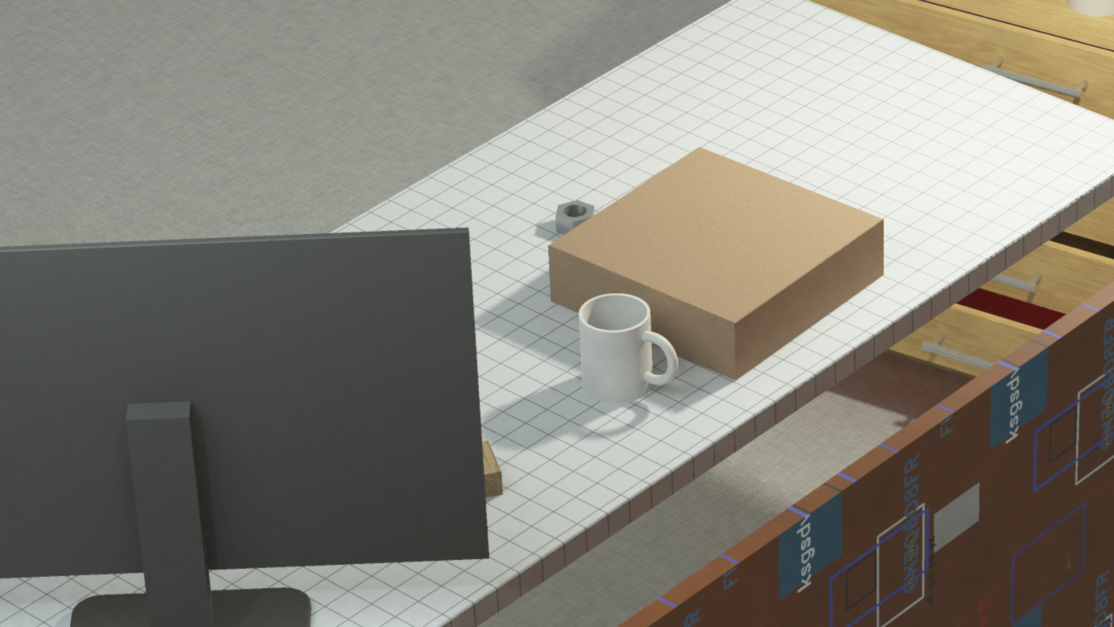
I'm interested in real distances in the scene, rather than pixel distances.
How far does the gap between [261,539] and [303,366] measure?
0.19m

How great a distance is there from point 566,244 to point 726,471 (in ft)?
3.75

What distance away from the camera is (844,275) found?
4.29 m

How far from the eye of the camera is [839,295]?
4298 mm

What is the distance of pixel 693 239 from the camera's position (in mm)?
4297

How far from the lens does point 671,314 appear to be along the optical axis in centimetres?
422.1

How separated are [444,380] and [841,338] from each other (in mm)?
675

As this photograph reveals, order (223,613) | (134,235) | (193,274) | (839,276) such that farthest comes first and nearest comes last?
(134,235), (839,276), (223,613), (193,274)

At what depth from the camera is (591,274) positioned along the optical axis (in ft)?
14.03

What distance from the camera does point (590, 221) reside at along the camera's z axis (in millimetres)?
4334

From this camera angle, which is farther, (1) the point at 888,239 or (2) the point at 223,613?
(1) the point at 888,239

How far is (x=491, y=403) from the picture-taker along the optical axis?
13.738 feet

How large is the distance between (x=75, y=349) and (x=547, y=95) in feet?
8.48

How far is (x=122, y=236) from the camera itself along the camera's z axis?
5.93 meters

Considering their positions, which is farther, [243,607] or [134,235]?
[134,235]

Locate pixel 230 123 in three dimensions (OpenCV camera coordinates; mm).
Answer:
(-473, -275, 6178)

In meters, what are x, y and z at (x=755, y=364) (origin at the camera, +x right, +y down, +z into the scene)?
(0.197, 0.050, 4.219)

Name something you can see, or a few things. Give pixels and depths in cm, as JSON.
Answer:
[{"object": "mug", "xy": [620, 349], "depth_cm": 414.3}, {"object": "box", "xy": [722, 258], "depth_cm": 426.4}]
